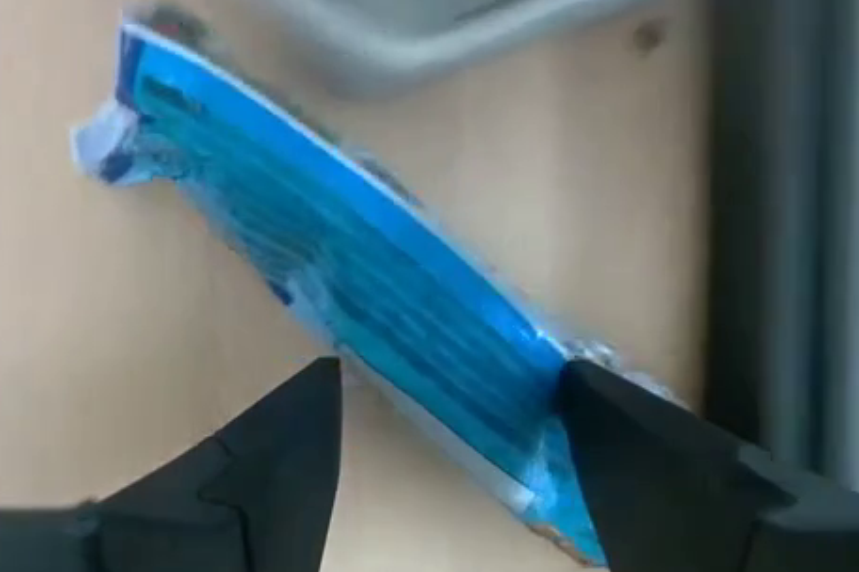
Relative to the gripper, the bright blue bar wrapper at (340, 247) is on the left.
